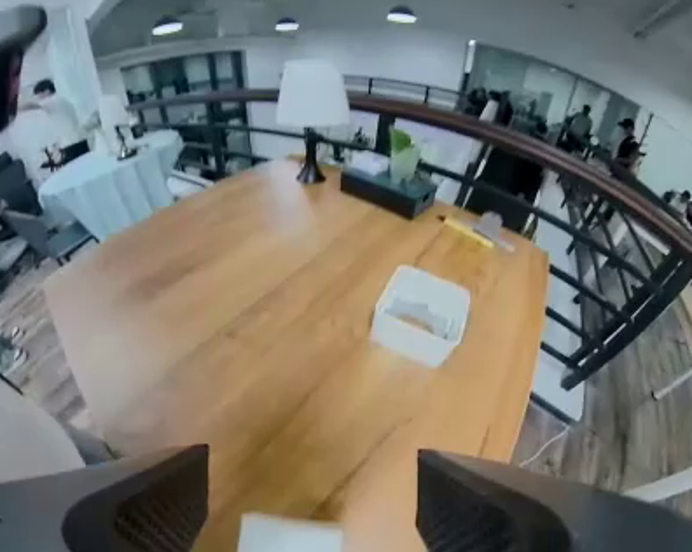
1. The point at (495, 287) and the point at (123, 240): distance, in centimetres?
About 93.3 cm.
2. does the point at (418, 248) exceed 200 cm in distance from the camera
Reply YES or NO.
NO.
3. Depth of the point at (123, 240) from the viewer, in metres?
About 0.576 m.
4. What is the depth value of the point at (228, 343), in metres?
About 0.382 m.
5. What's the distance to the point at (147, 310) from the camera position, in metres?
About 0.412 m.
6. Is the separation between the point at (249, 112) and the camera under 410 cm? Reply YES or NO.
NO.
